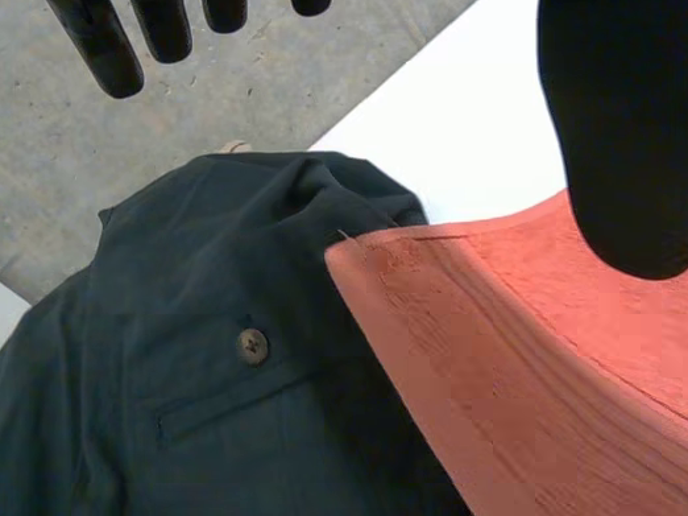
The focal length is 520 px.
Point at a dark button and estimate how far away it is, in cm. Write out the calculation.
Location: (252, 345)
Endpoints: (253, 329), (253, 366)
Apparent size = 366 - 329 = 37 px
True size ≈ 1.6 cm
Depth = focal length · true size / apparent size = 520 · 1.6 / 37 = 22.5 cm
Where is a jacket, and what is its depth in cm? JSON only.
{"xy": [102, 421], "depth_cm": 23.8}
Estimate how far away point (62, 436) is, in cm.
23.8
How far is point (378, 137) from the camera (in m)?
0.525
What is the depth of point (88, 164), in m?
0.581
